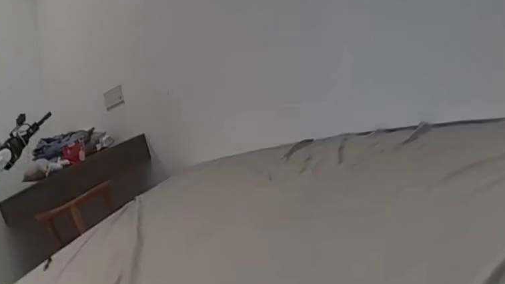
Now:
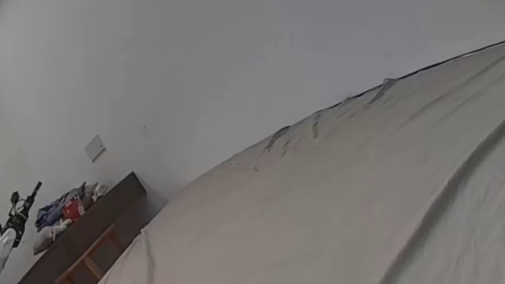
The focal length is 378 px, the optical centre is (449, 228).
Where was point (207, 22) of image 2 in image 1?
[262, 11]
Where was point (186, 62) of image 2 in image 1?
[229, 44]
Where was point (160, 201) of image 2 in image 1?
[162, 173]
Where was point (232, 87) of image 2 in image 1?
[267, 84]
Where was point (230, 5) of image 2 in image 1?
[290, 2]
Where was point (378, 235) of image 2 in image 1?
out of view
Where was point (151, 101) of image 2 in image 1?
[183, 71]
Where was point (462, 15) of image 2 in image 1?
out of view
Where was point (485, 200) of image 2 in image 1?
out of view
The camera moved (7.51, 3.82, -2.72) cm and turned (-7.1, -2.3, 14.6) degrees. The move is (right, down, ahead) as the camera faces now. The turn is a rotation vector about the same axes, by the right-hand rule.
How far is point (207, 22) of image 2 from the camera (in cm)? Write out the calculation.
Match in image 1: (262, 11)
Lens distortion: too large to triangulate
Depth by eye ≈ 119.6 cm
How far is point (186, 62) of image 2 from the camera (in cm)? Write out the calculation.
Match in image 1: (229, 44)
Lens distortion: too large to triangulate
Depth by eye ≈ 127.4 cm
